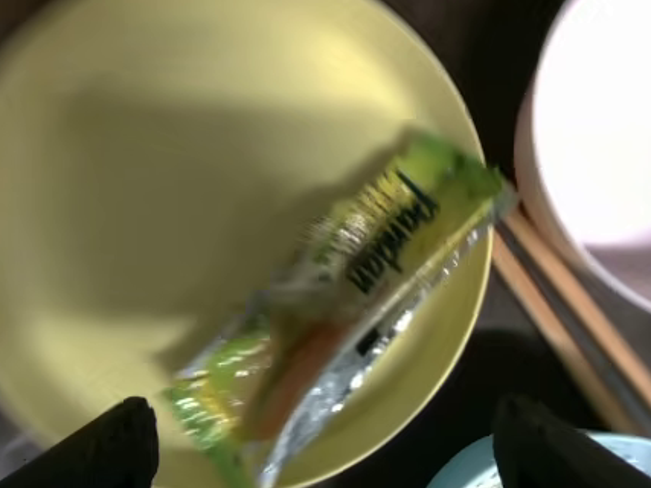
For this image, determine the depth of the yellow plate at (122, 188).
Its depth is about 0.187 m.

For this image, determine the depth of the point at (599, 447).
Its depth is about 0.070 m.

For this image, determine the depth of the point at (130, 410).
Its depth is about 0.087 m.

For this image, determine the depth of the point at (459, 2).
Its depth is about 0.191 m.

For this image, determine the depth of the point at (607, 241).
Its depth is about 0.183 m.

For this image, determine the depth of the point at (310, 421).
Its depth is about 0.156 m.

